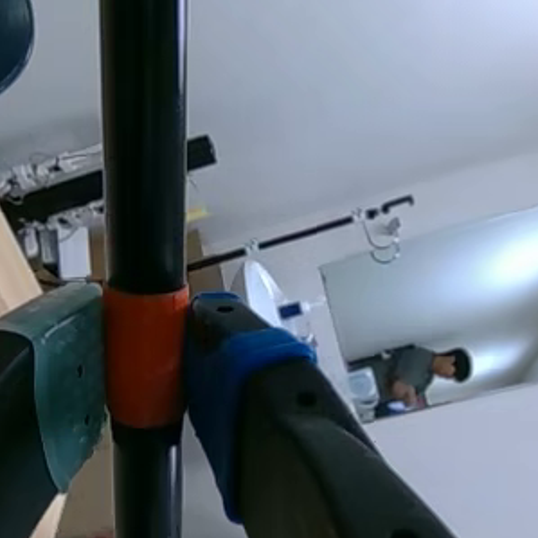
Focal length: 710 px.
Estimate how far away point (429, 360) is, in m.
2.63
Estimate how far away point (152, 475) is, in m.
0.12
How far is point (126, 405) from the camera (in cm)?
11.3
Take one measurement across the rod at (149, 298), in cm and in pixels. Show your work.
Real size ≈ 1.3 cm
Edge pixels: (103, 298), (188, 298)
Size in pixels = 188 − 103 = 85 px
